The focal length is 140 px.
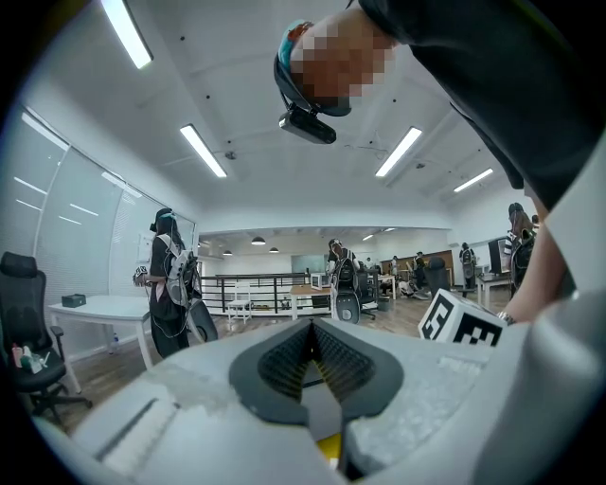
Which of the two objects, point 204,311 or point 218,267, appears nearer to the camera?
point 204,311

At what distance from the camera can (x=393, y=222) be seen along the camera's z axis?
3494 mm

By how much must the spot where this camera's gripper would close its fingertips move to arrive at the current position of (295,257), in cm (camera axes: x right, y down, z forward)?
(-50.7, 41.3, 577.5)

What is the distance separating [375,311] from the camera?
9.548 feet

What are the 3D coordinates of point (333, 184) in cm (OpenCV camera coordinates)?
(68.7, -164.5, 356.6)

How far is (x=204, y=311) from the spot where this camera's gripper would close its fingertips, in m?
1.441

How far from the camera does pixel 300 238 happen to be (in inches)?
235.59

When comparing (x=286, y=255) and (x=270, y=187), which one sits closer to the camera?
(x=270, y=187)

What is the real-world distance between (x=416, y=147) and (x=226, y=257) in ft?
24.204

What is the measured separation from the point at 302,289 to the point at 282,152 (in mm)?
2883

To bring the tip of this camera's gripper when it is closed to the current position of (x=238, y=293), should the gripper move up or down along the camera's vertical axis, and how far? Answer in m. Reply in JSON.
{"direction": "down", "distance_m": 1.044}

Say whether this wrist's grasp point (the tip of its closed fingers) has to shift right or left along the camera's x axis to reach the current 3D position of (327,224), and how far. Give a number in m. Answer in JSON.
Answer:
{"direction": "right", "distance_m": 0.456}

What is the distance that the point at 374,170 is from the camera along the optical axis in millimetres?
3257

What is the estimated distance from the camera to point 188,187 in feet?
8.605

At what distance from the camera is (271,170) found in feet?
10.811

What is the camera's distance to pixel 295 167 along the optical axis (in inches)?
128.49

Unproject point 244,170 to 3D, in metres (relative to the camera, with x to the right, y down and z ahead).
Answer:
(-1.585, -1.914, 3.152)

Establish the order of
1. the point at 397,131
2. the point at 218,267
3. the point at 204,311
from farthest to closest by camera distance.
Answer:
the point at 218,267, the point at 397,131, the point at 204,311

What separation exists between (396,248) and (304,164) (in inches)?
214.82

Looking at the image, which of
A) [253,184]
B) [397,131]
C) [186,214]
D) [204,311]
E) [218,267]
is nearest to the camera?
[204,311]

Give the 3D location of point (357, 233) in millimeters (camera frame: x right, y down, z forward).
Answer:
(2181, -554, 6052)

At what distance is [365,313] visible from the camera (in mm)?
2694

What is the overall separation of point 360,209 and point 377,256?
3.253m

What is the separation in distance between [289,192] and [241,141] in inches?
63.06

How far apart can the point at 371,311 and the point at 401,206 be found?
2957 mm

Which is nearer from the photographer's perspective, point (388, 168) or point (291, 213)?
point (388, 168)

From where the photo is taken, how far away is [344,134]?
2.348m
